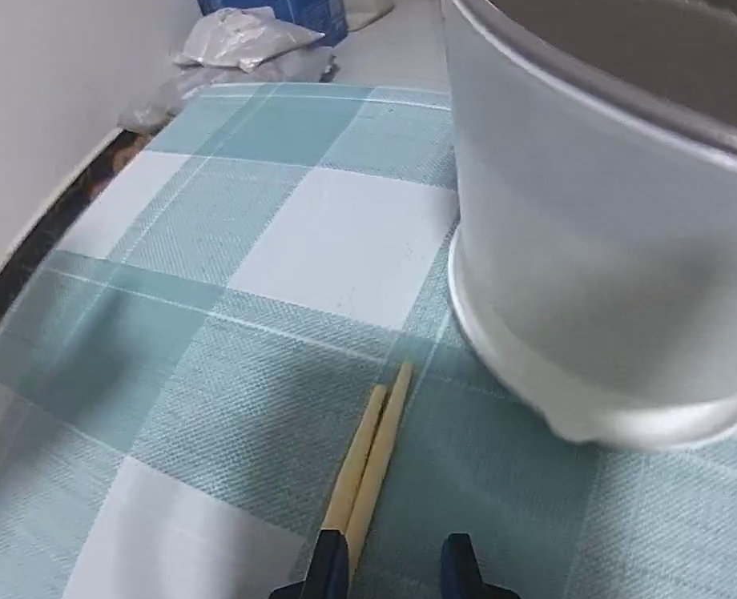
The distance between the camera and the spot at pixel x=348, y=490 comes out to 12.4 centimetres.
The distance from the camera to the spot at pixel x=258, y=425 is 14.2 centimetres.
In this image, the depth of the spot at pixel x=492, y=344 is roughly 13.2 centimetres.
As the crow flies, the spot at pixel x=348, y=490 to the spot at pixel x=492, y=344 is 5.6 centimetres.
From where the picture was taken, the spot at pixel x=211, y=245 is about 19.4 centimetres away.
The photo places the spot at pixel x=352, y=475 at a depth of 12.7 centimetres.
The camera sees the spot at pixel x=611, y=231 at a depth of 7.3 centimetres.
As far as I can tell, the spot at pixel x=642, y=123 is 5.5 centimetres from the camera.
